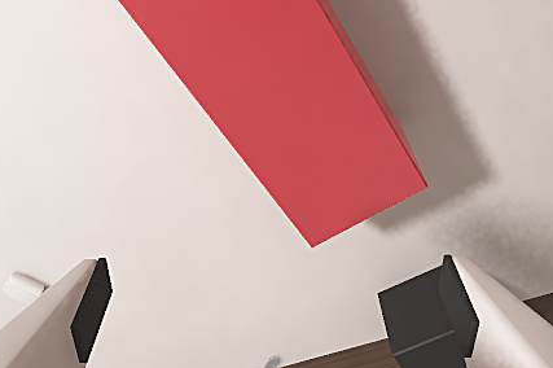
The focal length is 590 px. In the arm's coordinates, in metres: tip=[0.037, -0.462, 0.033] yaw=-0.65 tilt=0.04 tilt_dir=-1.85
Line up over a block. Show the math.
Block: pixel (289, 104)
Going straight down, the gripper lands at: (271, 111)
Error right in the image ≈ 0.007 m
Error up in the image ≈ 0.003 m
Image right, in the arm's axes = (cos(yaw), sin(yaw)) = (cos(-0.65), sin(-0.65)) = (0.796, -0.605)
Image up, in the arm's axes = (-sin(yaw), cos(yaw)) = (0.605, 0.796)
Move = error right × image right + error up × image up = 0.007 × (0.796, -0.605) + 0.003 × (0.605, 0.796) = (0.007, -0.002) m
Target = tip + move = (0.037, -0.462) + (0.007, -0.002) = (0.044, -0.464) m
Length of the move = √(0.007² + (-0.002)²) = 0.007 m
Already lined up (within 0.02 m)? 0.007 < 0.02, so yes
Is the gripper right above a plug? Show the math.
Plug: pixel (22, 289)
Going straight down, the gripper lands at: (271, 111)
Error right in the image ≈ -0.135 m
Error up in the image ≈ -0.121 m
Image right, in the arm's axes = (cos(yaw), sin(yaw)) = (cos(-0.65), sin(-0.65)) = (0.796, -0.605)
Image up, in the arm's axes = (-sin(yaw), cos(yaw)) = (0.605, 0.796)
Move = error right × image right + error up × image up = -0.135 × (0.796, -0.605) + (-0.121) × (0.605, 0.796) = (-0.181, -0.015) m
Target = tip + move = (0.037, -0.462) + (-0.181, -0.015) = (-0.144, -0.477) m
Length of the move = √((-0.181)² + (-0.015)²) = 0.182 m
Lined up (within 0.02 m)? 0.182 ≥ 0.02, so no
